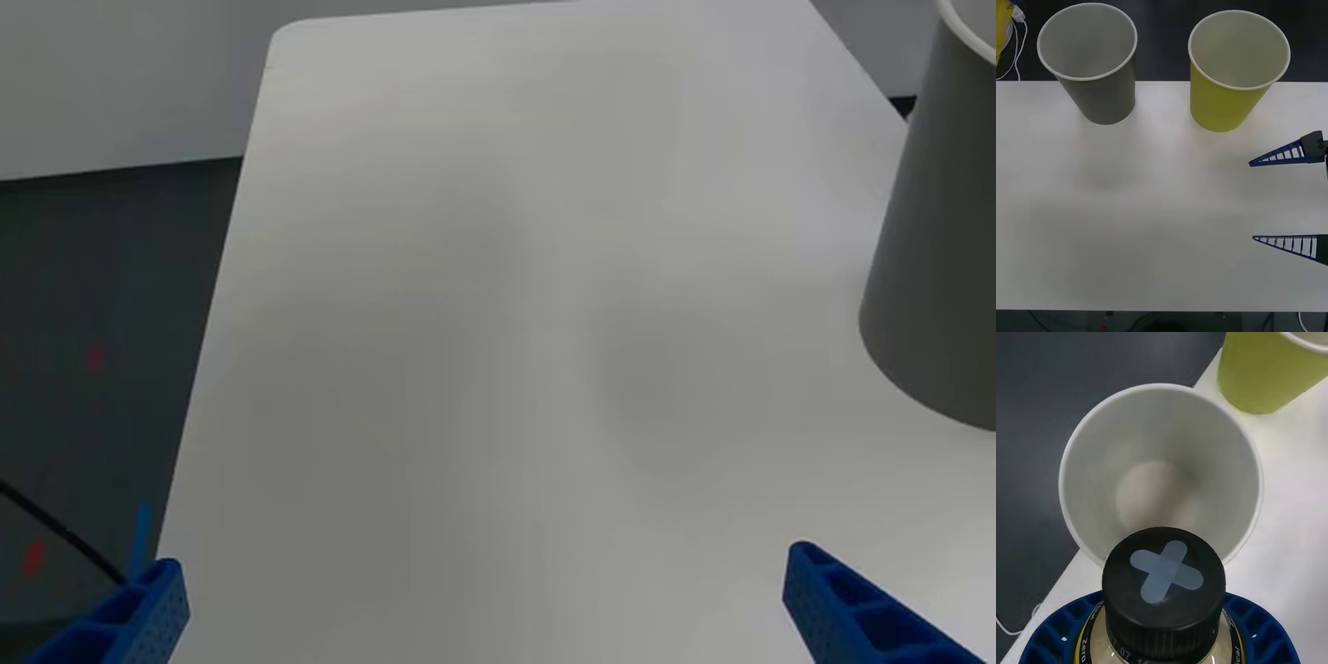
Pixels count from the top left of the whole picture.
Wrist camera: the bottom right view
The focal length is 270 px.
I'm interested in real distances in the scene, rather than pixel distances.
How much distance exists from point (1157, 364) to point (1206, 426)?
116.1 cm

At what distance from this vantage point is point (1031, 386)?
1335 mm

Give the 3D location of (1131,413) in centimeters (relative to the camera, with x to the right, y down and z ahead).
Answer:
(-3.6, -9.9, 31.9)

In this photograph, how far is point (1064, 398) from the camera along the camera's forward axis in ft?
4.331

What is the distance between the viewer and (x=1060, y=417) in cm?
130.6

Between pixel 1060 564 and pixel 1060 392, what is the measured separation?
820 mm

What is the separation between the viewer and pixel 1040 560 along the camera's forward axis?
121.9 cm

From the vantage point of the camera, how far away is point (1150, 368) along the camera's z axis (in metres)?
1.336

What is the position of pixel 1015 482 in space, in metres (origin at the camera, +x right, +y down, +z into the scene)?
(-0.685, -0.073, 1.265)

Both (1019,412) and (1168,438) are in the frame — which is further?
(1019,412)

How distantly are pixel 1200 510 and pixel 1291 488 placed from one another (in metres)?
0.185

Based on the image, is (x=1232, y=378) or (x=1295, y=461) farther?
(x=1295, y=461)

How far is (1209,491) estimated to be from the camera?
0.441m

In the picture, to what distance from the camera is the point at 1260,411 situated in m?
0.516

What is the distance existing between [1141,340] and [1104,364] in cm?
22.5

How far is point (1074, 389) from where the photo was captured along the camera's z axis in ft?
4.348

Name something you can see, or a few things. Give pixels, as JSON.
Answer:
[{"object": "plastic bottle", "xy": [1164, 627]}]

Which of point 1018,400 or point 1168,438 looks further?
point 1018,400
